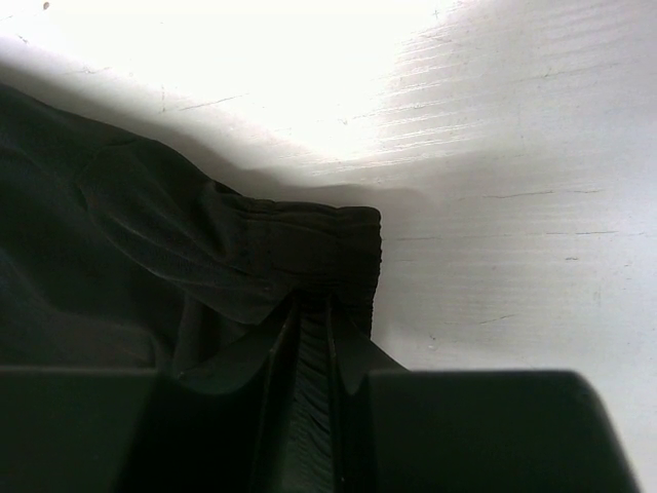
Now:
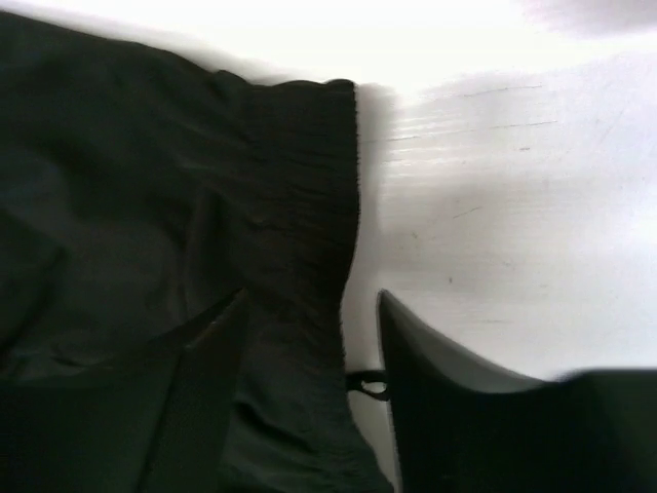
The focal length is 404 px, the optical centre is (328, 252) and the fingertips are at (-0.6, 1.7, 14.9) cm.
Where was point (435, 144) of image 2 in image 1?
[459, 246]
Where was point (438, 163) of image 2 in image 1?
[463, 266]
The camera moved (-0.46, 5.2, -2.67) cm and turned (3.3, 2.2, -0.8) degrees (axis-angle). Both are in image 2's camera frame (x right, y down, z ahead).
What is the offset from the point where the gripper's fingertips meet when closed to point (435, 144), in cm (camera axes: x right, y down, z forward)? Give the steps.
Match in image 1: (459, 246)
Lens distortion: small
Without the rotation = (459, 246) rotated by (-3.3, -2.2, 0.8) degrees = (442, 271)
Disparity in y = 271 − 144 = 127 px
Pixels from centre = 271 − 252 = 19 px
Depth = (focal length × move down − pixels from centre × move ahead) / disparity = (404 × 5.2 − 19 × (-2.67)) / 127 = (2100.8 − (-50.73)) / 127 = 2151.53 / 127 = 16.9 cm
Right of the camera = (x − centre x) × depth / focal length = (435 − 328) × 16.9 / 404 = 4.5 cm
Down from the camera = (y − centre y) × depth / focal length = (144 − 252) × 16.9 / 404 = -4.5 cm
From the fingertips = (right, down, depth) − fingertips = (4.5, -4.5, 16.9) − (-0.6, 1.7, 14.9) = (5.1, -6.2, 2.0) cm
If I closed now, would that point be between the fingertips? no
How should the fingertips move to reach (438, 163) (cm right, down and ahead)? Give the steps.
Match in image 1: (463, 266)
Lens distortion: small
Without the rotation = (463, 266) rotated by (-3.3, -2.2, 0.8) degrees = (446, 291)
Disparity in y = 291 − 163 = 128 px
Pixels from centre = 291 − 252 = 39 px
Depth = (focal length × move down − pixels from centre × move ahead) / disparity = (404 × 5.2 − 39 × (-2.67)) / 128 = (2100.8 − (-104.13)) / 128 = 2204.93 / 128 = 17.2 cm
Right of the camera = (x − centre x) × depth / focal length = (438 − 328) × 17.2 / 404 = 4.7 cm
Down from the camera = (y − centre y) × depth / focal length = (163 − 252) × 17.2 / 404 = -3.8 cm
From the fingertips = (right, down, depth) − fingertips = (4.7, -3.8, 17.2) − (-0.6, 1.7, 14.9) = (5.3, -5.5, 2.3) cm
If I closed now, would that point be between the fingertips? no
